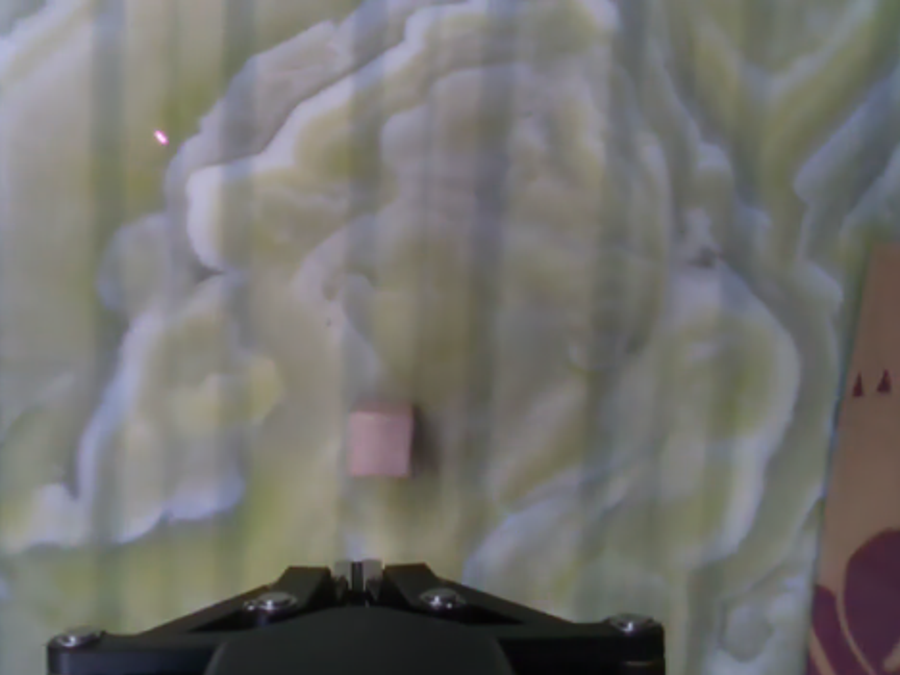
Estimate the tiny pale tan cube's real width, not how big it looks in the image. About 2.0 cm.
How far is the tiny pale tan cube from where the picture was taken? About 27.0 cm.
